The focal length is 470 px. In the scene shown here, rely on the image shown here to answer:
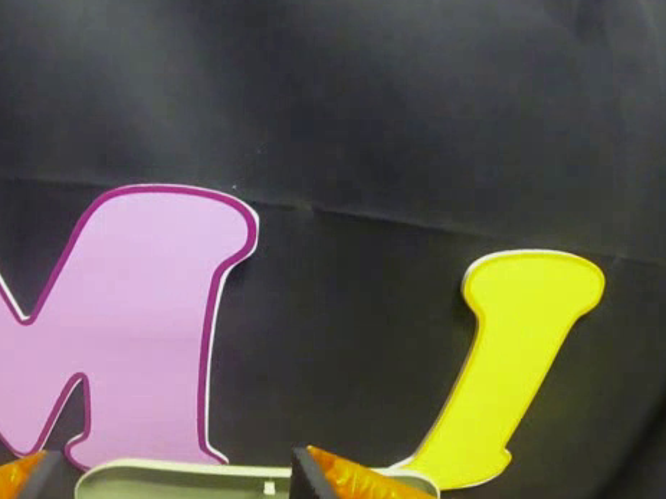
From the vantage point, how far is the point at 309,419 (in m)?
0.349

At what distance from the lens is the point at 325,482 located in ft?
0.388

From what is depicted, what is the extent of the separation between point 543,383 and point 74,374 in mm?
411

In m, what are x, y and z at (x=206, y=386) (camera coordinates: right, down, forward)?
(-0.089, 0.116, 0.321)

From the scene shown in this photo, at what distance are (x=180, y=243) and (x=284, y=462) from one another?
22.9cm

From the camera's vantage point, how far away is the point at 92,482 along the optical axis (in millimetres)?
173

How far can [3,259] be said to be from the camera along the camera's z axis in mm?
264

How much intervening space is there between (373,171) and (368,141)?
2.3cm

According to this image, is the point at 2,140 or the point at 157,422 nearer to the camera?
the point at 2,140

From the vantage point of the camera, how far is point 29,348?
0.924ft

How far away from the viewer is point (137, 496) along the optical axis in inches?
7.03

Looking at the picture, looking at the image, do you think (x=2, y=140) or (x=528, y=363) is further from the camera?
(x=528, y=363)

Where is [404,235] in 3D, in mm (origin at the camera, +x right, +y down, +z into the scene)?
(52, -11, 327)

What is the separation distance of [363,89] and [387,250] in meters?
0.126

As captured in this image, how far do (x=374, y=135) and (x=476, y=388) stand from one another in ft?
0.809

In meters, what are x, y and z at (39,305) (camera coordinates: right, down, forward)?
(-0.204, 0.046, 0.277)

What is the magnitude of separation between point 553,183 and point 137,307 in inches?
13.44

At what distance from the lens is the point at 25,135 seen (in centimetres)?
25.3

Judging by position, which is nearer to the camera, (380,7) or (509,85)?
(380,7)

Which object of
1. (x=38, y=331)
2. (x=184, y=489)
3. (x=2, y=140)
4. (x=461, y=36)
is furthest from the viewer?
(x=461, y=36)

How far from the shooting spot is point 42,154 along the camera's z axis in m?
0.259

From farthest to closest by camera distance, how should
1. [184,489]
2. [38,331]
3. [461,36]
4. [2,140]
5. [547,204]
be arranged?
1. [547,204]
2. [461,36]
3. [38,331]
4. [2,140]
5. [184,489]

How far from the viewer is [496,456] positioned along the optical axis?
41.0cm
